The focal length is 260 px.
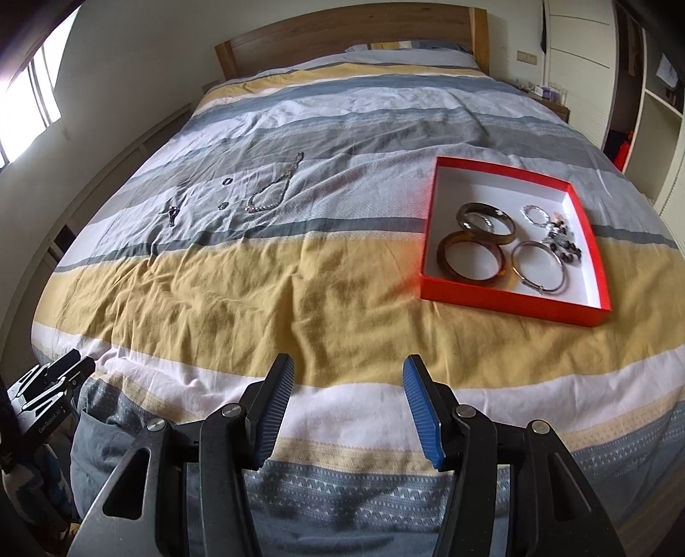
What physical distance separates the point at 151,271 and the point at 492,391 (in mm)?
465

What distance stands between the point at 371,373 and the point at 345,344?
35mm

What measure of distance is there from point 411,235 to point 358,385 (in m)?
0.174

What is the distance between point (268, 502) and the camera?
155mm

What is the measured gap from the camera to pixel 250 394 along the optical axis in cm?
8.0

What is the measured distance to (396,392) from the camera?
0.186m

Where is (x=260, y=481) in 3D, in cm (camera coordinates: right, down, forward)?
(-6.9, 14.8, 15.9)

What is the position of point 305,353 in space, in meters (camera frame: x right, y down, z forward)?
(-0.038, 0.054, 0.226)

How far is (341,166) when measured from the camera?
395 millimetres

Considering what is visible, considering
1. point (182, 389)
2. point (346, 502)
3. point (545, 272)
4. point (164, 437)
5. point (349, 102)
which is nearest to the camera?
point (164, 437)

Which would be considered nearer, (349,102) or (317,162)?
(317,162)

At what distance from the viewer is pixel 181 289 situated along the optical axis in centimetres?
29.1

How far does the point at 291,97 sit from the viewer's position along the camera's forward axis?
32.89 inches

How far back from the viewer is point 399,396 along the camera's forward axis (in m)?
0.183

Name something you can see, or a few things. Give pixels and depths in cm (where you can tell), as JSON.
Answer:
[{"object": "chain", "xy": [274, 191]}, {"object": "red tray", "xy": [510, 302], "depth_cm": 20.2}]

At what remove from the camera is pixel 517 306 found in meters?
0.202

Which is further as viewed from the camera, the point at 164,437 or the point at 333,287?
the point at 333,287

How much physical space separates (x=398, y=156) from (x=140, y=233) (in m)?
0.517
